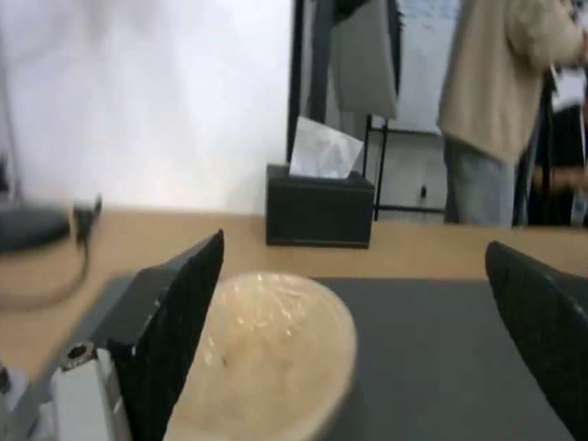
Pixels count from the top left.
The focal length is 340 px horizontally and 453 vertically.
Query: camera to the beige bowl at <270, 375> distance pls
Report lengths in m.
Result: approximately 0.309m
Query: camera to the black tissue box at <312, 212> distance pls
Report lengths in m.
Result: approximately 0.626m
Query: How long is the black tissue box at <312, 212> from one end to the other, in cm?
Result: approximately 19.8cm
